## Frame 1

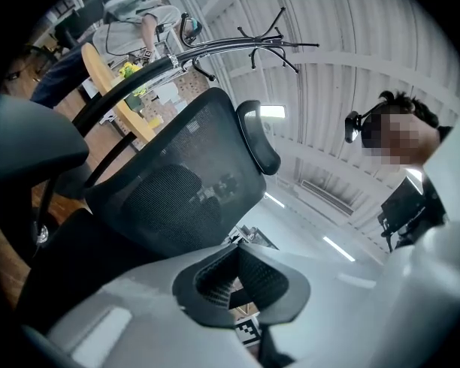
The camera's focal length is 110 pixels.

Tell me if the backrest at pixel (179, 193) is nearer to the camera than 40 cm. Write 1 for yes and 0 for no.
1
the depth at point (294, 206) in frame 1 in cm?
roughly 322.1 cm
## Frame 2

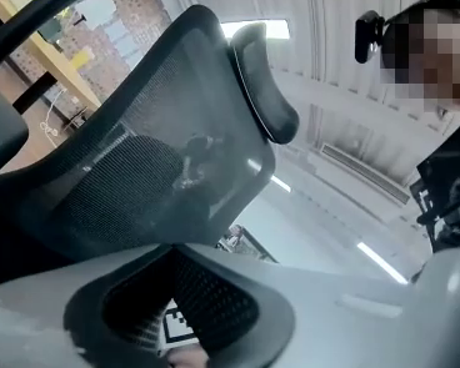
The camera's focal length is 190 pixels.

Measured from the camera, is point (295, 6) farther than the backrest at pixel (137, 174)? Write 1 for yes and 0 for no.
1
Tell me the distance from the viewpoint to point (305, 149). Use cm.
roughly 286.3 cm
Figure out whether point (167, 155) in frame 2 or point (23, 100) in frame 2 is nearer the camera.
point (167, 155) in frame 2
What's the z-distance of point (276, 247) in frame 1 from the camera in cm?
roughly 322.3 cm
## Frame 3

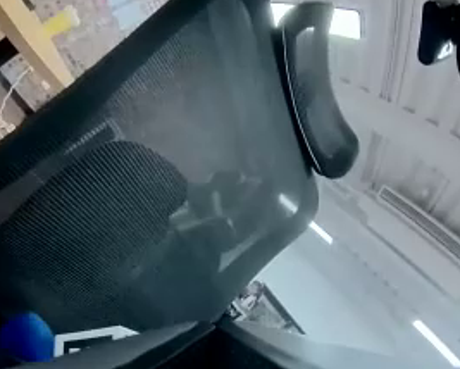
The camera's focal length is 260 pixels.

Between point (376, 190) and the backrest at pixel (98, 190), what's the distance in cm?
roughly 301.5 cm
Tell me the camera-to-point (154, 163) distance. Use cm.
roughly 28.1 cm
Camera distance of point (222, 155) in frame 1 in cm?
roughly 37.5 cm
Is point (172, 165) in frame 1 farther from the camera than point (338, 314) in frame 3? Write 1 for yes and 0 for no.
0
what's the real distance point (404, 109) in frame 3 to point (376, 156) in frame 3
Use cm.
roughly 63.2 cm
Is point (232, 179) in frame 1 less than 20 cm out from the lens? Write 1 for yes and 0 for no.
0
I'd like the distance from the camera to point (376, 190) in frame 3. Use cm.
roughly 270.0 cm
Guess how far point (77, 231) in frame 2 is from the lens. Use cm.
roughly 23.7 cm
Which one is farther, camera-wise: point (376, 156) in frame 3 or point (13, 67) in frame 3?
point (376, 156) in frame 3
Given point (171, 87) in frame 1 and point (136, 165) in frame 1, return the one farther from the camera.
point (171, 87) in frame 1
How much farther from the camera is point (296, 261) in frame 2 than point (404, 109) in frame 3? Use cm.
167.2 cm
